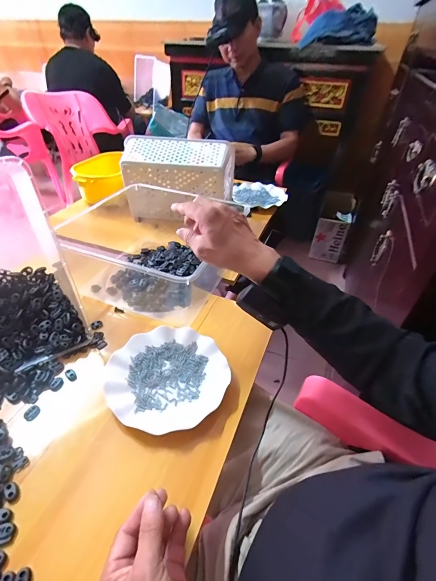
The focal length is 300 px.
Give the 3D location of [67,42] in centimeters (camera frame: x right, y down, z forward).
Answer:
(-80.6, -132.2, 162.4)

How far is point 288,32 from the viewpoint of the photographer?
5.028 feet

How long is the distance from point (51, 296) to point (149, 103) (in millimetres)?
2316

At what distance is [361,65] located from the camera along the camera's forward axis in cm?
132.7

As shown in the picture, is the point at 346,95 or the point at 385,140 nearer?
the point at 385,140

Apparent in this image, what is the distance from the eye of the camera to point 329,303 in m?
0.39

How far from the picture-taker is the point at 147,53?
90.49 inches

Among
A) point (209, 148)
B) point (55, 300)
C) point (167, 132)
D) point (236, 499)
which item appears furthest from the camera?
point (167, 132)

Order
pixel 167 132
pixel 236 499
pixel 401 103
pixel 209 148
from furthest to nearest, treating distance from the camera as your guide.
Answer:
pixel 167 132, pixel 401 103, pixel 209 148, pixel 236 499

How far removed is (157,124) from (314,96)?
2.719ft

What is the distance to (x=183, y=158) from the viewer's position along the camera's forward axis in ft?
2.58

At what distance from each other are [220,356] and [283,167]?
1.04 meters

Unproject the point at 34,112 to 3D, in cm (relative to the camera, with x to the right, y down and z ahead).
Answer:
(-99.3, -96.2, 163.1)

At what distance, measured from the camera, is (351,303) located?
39.1 centimetres

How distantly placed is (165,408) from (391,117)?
119.3 cm

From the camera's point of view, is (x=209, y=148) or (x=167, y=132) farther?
(x=167, y=132)

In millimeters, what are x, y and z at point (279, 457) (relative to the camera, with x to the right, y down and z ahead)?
(90, 247, 442)

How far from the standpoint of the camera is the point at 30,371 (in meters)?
0.47

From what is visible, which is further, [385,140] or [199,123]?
[199,123]

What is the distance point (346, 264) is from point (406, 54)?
905 mm

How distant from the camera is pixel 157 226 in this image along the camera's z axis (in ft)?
2.89

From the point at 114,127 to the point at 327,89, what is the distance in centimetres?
113.8

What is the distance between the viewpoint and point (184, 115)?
1.67m
